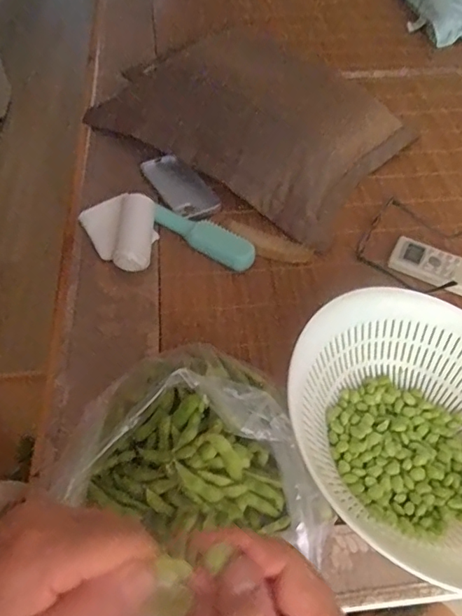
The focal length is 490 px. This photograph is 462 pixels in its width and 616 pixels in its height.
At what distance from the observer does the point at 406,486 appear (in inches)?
18.21

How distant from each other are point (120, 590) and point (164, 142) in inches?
28.29

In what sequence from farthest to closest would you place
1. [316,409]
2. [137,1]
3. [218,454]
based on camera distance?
[137,1] > [316,409] > [218,454]

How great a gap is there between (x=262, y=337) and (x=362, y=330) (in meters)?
0.130

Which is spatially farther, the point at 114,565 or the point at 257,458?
the point at 257,458

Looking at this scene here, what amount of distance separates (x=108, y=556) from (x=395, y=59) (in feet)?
3.923

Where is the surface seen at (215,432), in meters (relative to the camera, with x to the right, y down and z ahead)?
(-0.014, 0.112, 0.442)

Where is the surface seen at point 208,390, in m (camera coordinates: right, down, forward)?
(-0.020, 0.076, 0.451)

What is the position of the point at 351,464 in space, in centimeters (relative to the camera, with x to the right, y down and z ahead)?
(11.6, 15.1, 47.2)

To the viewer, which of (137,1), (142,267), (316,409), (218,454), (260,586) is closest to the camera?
(260,586)

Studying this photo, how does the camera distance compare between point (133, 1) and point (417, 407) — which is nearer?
point (417, 407)

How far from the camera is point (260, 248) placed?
682mm

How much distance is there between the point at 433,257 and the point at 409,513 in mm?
349

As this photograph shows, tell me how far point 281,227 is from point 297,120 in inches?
7.62

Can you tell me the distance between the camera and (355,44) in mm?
1146

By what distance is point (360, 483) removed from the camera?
459 mm

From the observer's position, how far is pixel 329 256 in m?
0.685

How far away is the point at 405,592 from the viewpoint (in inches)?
17.08

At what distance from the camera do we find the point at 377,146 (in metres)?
0.816

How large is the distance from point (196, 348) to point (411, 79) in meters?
0.858

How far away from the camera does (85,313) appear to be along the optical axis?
0.610 m

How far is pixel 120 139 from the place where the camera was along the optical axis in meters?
0.805
